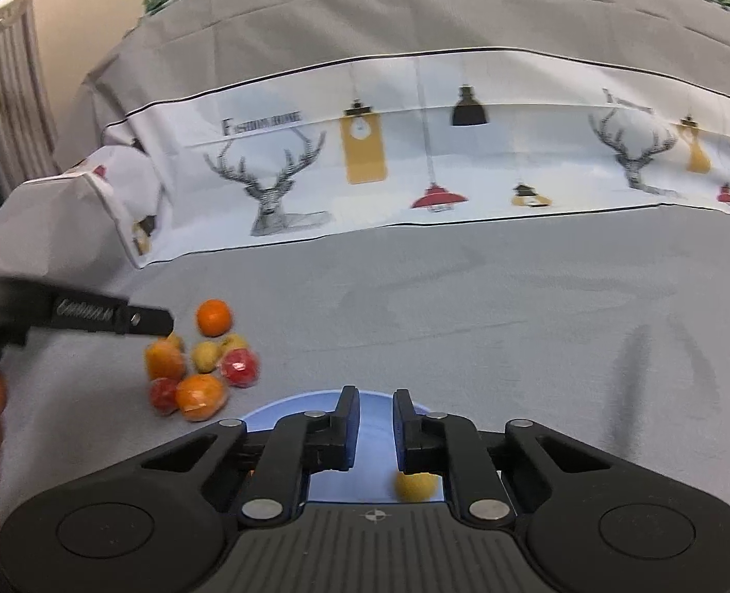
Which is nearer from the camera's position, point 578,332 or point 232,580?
point 232,580

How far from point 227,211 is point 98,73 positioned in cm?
41.5

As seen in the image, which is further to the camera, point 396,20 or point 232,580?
point 396,20

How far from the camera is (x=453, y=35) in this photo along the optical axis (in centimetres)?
47.4

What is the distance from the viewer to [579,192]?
1.695 feet

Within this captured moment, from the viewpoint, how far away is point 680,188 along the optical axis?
1.657 ft

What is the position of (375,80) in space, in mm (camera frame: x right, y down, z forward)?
(13, -326, 518)

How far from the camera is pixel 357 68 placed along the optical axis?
0.513 m

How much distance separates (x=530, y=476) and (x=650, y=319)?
12.81 inches

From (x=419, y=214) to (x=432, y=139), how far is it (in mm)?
133

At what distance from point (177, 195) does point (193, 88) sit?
0.598ft

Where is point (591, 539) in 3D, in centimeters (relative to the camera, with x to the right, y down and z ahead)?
(3.5, 3.7, 4.3)

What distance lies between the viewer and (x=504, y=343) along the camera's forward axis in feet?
1.011

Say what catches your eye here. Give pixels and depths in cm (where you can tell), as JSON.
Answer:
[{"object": "yellow fruit", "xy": [416, 484], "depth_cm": 20.2}, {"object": "blue plate", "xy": [375, 456], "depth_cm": 23.5}, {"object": "white printed cloth band", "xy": [432, 168]}]

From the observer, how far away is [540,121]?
20.15 inches

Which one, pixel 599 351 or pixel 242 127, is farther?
pixel 242 127

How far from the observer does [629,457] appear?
0.195 m

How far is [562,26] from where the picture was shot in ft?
1.458
